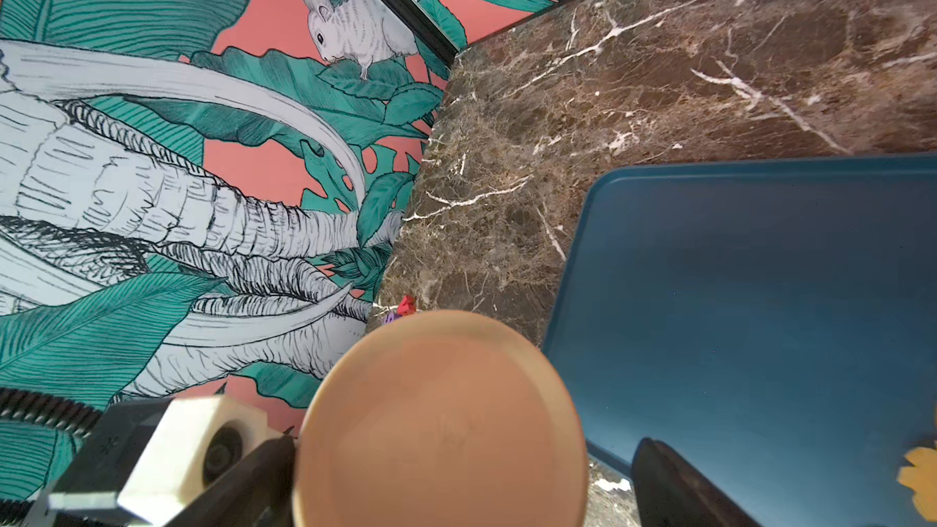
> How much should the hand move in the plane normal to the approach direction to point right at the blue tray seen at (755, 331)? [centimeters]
22.4 right; 8.2 down
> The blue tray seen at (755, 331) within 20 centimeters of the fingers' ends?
no
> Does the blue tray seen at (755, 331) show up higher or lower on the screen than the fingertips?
higher
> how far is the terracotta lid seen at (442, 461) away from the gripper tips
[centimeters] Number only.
0.7
